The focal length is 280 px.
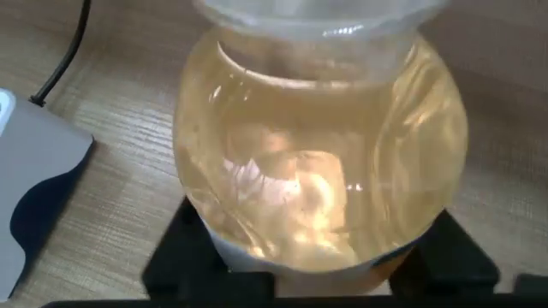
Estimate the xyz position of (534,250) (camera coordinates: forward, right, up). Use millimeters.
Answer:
(184, 173, -65)

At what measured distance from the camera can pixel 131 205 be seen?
0.187 meters

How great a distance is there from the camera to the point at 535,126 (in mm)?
212

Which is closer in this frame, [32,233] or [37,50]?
[32,233]

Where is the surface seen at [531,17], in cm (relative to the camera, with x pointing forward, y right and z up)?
(24.6, 22.7, 11.9)

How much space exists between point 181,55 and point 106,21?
7.4 cm

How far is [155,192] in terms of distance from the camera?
190 millimetres

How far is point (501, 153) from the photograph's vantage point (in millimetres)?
205

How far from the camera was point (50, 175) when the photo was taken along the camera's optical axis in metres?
0.156

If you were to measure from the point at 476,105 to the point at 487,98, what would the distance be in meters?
0.012

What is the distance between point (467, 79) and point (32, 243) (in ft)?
1.063

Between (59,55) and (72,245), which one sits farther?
(59,55)

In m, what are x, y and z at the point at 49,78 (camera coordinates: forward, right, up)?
(0.212, -0.171, 0.057)

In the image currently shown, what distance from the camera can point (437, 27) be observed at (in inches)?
9.48

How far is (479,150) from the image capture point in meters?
0.205

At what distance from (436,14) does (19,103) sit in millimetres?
305

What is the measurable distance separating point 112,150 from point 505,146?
0.287 m

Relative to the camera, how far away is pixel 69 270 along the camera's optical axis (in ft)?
0.568

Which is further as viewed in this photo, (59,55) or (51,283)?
(59,55)

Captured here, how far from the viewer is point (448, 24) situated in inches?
9.53

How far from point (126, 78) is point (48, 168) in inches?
3.70
